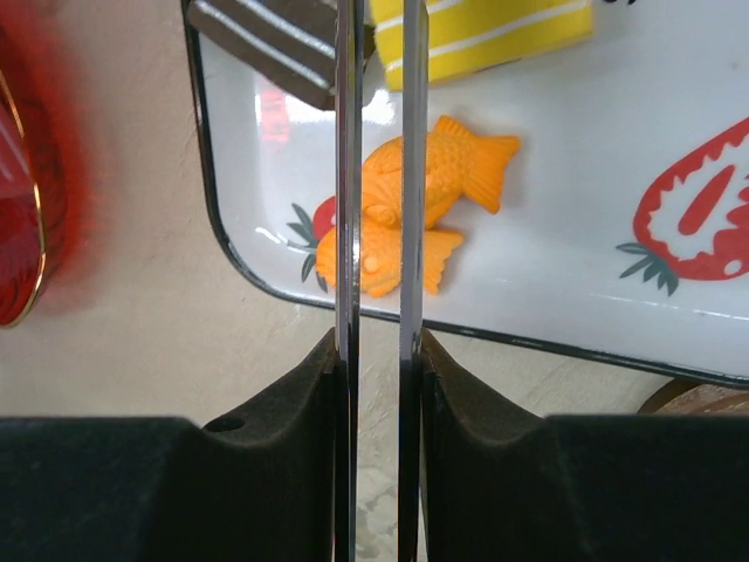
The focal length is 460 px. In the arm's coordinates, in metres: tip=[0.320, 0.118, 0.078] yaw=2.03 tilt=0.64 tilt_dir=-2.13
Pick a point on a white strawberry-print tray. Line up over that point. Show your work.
White strawberry-print tray: pixel (612, 256)
Going straight down, the gripper lands at: (423, 284)
Error right in the image ~ 0.071 m
Error up in the image ~ 0.016 m
Image right, in the arm's axes = (cos(yaw), sin(yaw)) = (cos(2.03), sin(2.03)) = (-0.443, 0.896)
Image up, in the arm's axes = (-sin(yaw), cos(yaw)) = (-0.896, -0.443)
Move = error right * image right + error up * image up = 0.071 * (-0.443, 0.896) + 0.016 * (-0.896, -0.443) = (-0.046, 0.057) m
New position = tip + move = (0.320, 0.118) + (-0.046, 0.057) = (0.274, 0.175) m
Distance to move = sqrt((-0.046)**2 + 0.057**2) = 0.073 m
Already lined up (within 0.02 m)? 0.073 >= 0.02, so no
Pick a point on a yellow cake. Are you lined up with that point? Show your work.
Yellow cake: pixel (474, 34)
Going straight down, the gripper lands at: (423, 284)
Error right in the image ~ 0.019 m
Error up in the image ~ 0.090 m
Image right, in the arm's axes = (cos(yaw), sin(yaw)) = (cos(2.03), sin(2.03)) = (-0.443, 0.896)
Image up, in the arm's axes = (-sin(yaw), cos(yaw)) = (-0.896, -0.443)
Move = error right * image right + error up * image up = 0.019 * (-0.443, 0.896) + 0.090 * (-0.896, -0.443) = (-0.089, -0.023) m
New position = tip + move = (0.320, 0.118) + (-0.089, -0.023) = (0.231, 0.095) m
Distance to move = sqrt((-0.089)**2 + (-0.023)**2) = 0.092 m
Lined up (within 0.02 m)? 0.092 >= 0.02, so no
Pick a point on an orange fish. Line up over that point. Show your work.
Orange fish: pixel (466, 164)
Going straight down, the gripper lands at: (423, 284)
Error right in the image ~ 0.015 m
Error up in the image ~ 0.049 m
Image right, in the arm's axes = (cos(yaw), sin(yaw)) = (cos(2.03), sin(2.03)) = (-0.443, 0.896)
Image up, in the arm's axes = (-sin(yaw), cos(yaw)) = (-0.896, -0.443)
Move = error right * image right + error up * image up = 0.015 * (-0.443, 0.896) + 0.049 * (-0.896, -0.443) = (-0.051, -0.008) m
New position = tip + move = (0.320, 0.118) + (-0.051, -0.008) = (0.269, 0.110) m
Distance to move = sqrt((-0.051)**2 + (-0.008)**2) = 0.052 m
Already lined up (within 0.02 m)? 0.052 >= 0.02, so no
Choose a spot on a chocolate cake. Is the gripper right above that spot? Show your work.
Chocolate cake: pixel (284, 38)
Going straight down, the gripper lands at: (423, 284)
Error right in the image ~ -0.048 m
Error up in the image ~ 0.093 m
Image right, in the arm's axes = (cos(yaw), sin(yaw)) = (cos(2.03), sin(2.03)) = (-0.443, 0.896)
Image up, in the arm's axes = (-sin(yaw), cos(yaw)) = (-0.896, -0.443)
Move = error right * image right + error up * image up = -0.048 * (-0.443, 0.896) + 0.093 * (-0.896, -0.443) = (-0.062, -0.084) m
New position = tip + move = (0.320, 0.118) + (-0.062, -0.084) = (0.258, 0.034) m
Distance to move = sqrt((-0.062)**2 + (-0.084)**2) = 0.104 m
Lined up (within 0.02 m)? 0.104 >= 0.02, so no
